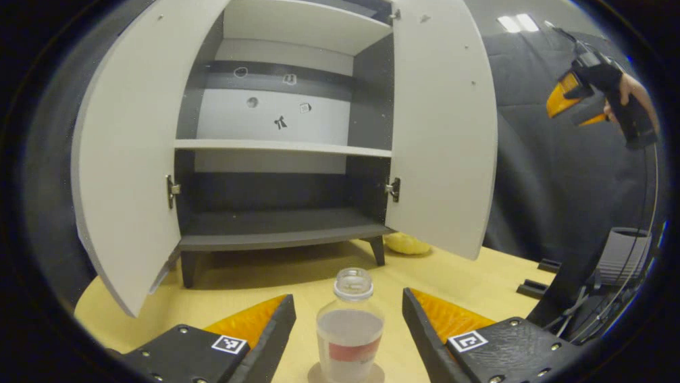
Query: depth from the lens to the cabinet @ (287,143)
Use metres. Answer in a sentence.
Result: Seen from the camera, the cabinet @ (287,143) lies at a depth of 0.393 m.
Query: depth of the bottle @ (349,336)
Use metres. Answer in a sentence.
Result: Seen from the camera, the bottle @ (349,336) lies at a depth of 0.137 m.
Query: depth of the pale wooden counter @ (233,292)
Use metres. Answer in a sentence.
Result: Seen from the camera, the pale wooden counter @ (233,292) lies at a depth of 0.371 m.
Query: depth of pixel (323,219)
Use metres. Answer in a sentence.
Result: Seen from the camera, pixel (323,219) lies at a depth of 0.568 m.
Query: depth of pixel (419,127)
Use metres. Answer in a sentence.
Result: Seen from the camera, pixel (419,127) lies at a depth of 0.425 m.
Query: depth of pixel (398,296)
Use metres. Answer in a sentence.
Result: Seen from the camera, pixel (398,296) lies at a depth of 0.404 m.
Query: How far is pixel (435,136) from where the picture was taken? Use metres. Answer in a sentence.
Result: The estimated depth of pixel (435,136) from the camera is 0.386 m.
